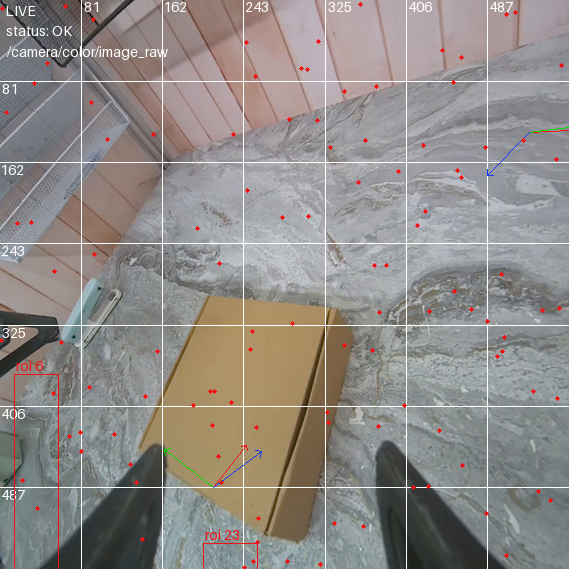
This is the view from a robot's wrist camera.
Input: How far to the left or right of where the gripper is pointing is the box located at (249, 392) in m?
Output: Looks like 0.021 meters left.
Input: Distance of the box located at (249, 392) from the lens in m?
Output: It's about 0.252 meters away.
